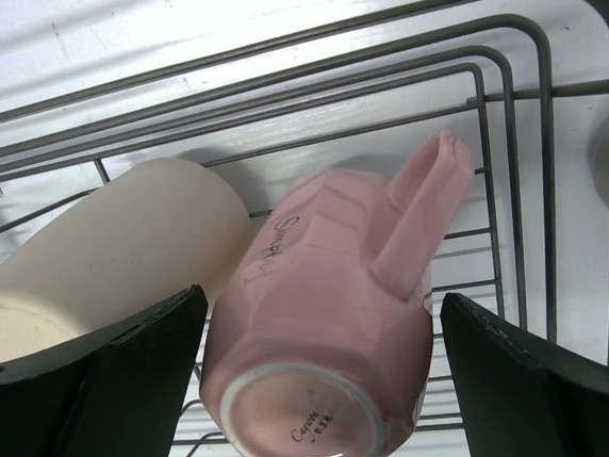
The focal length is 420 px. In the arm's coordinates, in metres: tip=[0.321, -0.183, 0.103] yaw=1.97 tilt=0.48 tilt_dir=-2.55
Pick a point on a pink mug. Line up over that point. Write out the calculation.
Pink mug: at (321, 343)
Going straight down, the gripper lands at: (322, 299)
Offset right in the image ≈ 0.006 m
Offset up in the image ≈ 0.011 m (as if seen from straight overhead; perspective puts the point's pixel below the landing spot)
Image right, in the arm's axes = (cos(yaw), sin(yaw)) = (cos(1.97), sin(1.97)) = (-0.389, 0.921)
Image up, in the arm's axes = (-sin(yaw), cos(yaw)) = (-0.921, -0.389)
Move = offset right × image right + offset up × image up = 0.006 × (-0.389, 0.921) + 0.011 × (-0.921, -0.389) = (-0.012, 0.001) m
Goal = tip + move = (0.321, -0.183) + (-0.012, 0.001) = (0.309, -0.182) m
Distance to move = √((-0.012)² + 0.001²) = 0.012 m
Lined up before moving (within 0.02 m)? 0.012 < 0.02, so yes
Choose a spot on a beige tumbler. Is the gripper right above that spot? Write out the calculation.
Beige tumbler: at (166, 228)
Going straight down, the gripper lands at: (322, 299)
Offset right in the image ≈ -0.064 m
Offset up in the image ≈ 0.018 m
Image right, in the arm's axes = (cos(yaw), sin(yaw)) = (cos(1.97), sin(1.97)) = (-0.389, 0.921)
Image up, in the arm's axes = (-sin(yaw), cos(yaw)) = (-0.921, -0.389)
Move = offset right × image right + offset up × image up = -0.064 × (-0.389, 0.921) + 0.018 × (-0.921, -0.389) = (0.008, -0.066) m
Goal = tip + move = (0.321, -0.183) + (0.008, -0.066) = (0.329, -0.249) m
Distance to move = √(0.008² + (-0.066)²) = 0.066 m
Lined up (within 0.02 m)? 0.066 ≥ 0.02, so no
